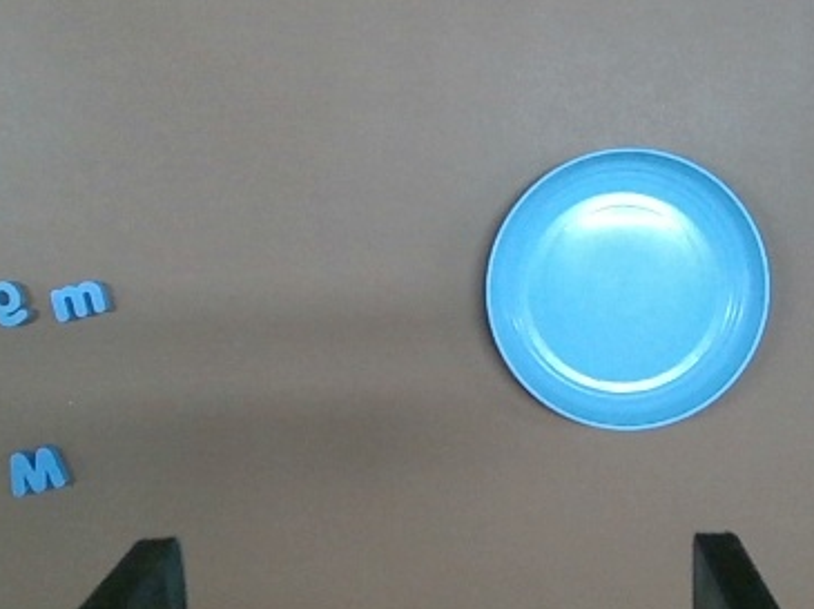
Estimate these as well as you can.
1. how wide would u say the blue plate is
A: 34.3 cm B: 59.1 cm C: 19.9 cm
C
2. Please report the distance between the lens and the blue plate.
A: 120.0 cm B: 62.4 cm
B
